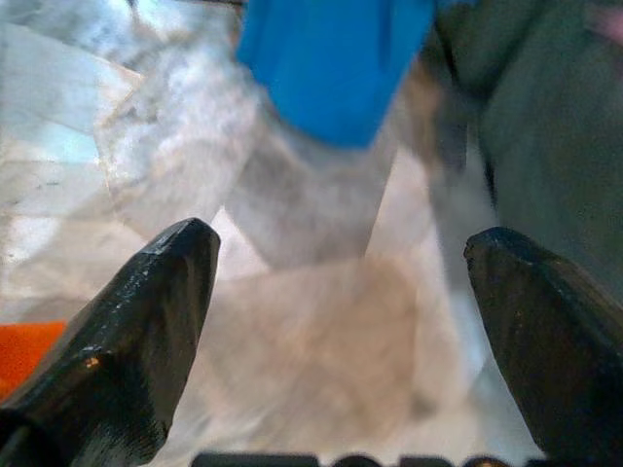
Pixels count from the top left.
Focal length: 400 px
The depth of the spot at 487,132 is 94.1 centimeters.
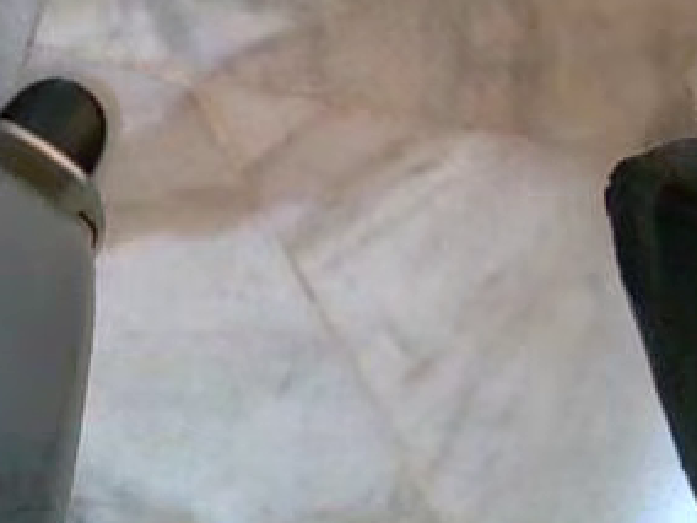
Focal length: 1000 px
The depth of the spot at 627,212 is 10.5 centimeters.
